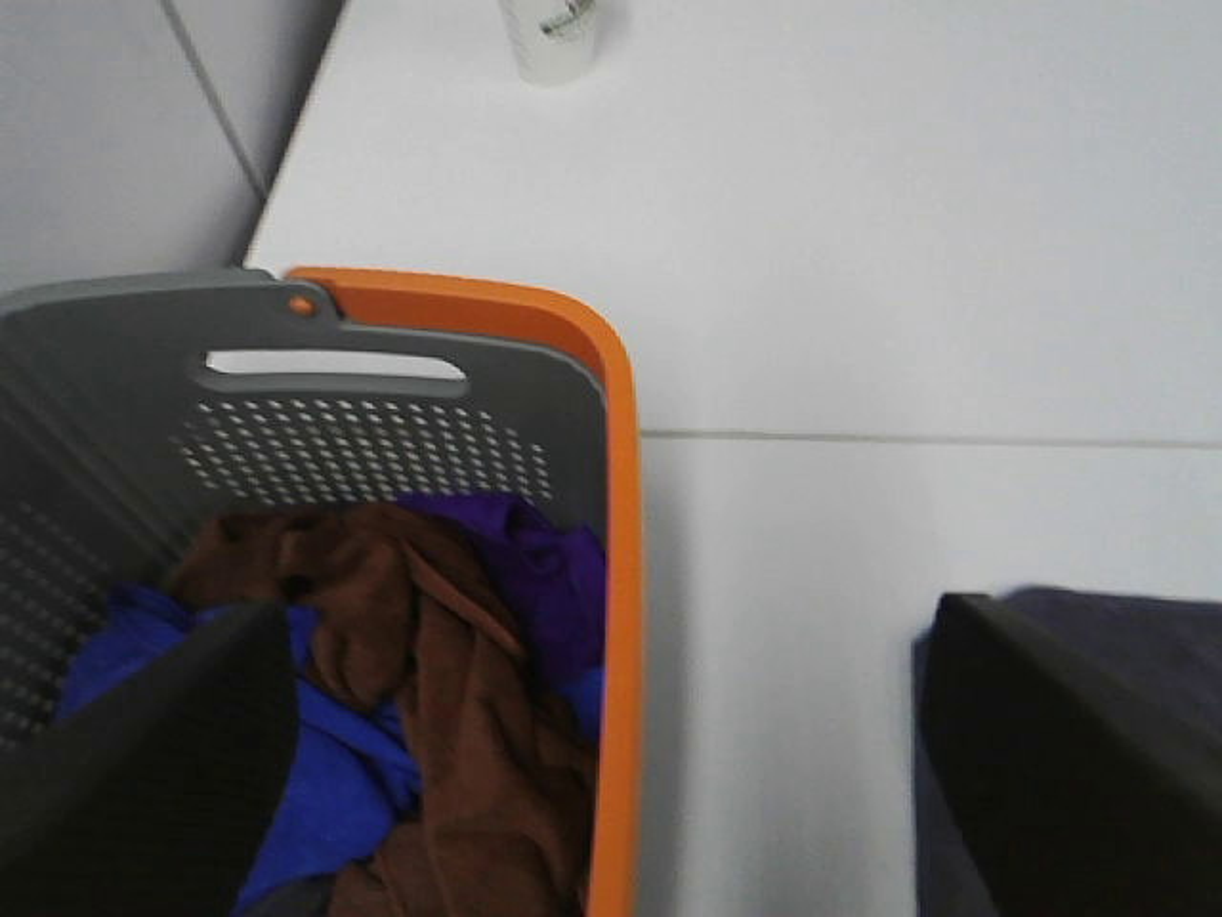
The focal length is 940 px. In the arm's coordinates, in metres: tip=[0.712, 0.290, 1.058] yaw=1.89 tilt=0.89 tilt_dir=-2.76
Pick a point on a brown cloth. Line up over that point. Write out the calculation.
Brown cloth: at (417, 629)
Where the gripper would land: (637, 812)
Gap right in the image ≈ -0.096 m
Gap up in the image ≈ 0.089 m
Image right, in the arm's axes = (cos(yaw), sin(yaw)) = (cos(1.89), sin(1.89)) = (-0.314, 0.949)
Image up, in the arm's axes = (-sin(yaw), cos(yaw)) = (-0.949, -0.314)
Move = gap right × image right + gap up × image up = -0.096 × (-0.314, 0.949) + 0.089 × (-0.949, -0.314) = (-0.054, -0.119) m
Goal = tip + move = (0.712, 0.290) + (-0.054, -0.119) = (0.658, 0.171) m
Distance to move = √((-0.054)² + (-0.119)²) = 0.131 m
Already lined up (within 0.02 m)? 0.131 ≥ 0.02, so no
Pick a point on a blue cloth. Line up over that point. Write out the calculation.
Blue cloth: at (354, 778)
Where the gripper would land: (637, 812)
Gap right in the image ≈ -0.116 m
Gap up in the image ≈ 0.030 m
Image right, in the arm's axes = (cos(yaw), sin(yaw)) = (cos(1.89), sin(1.89)) = (-0.314, 0.949)
Image up, in the arm's axes = (-sin(yaw), cos(yaw)) = (-0.949, -0.314)
Move = gap right × image right + gap up × image up = -0.116 × (-0.314, 0.949) + 0.030 × (-0.949, -0.314) = (0.008, -0.120) m
Goal = tip + move = (0.712, 0.290) + (0.008, -0.120) = (0.720, 0.170) m
Distance to move = √(0.008² + (-0.120)²) = 0.120 m
Already lined up (within 0.02 m)? 0.120 ≥ 0.02, so no
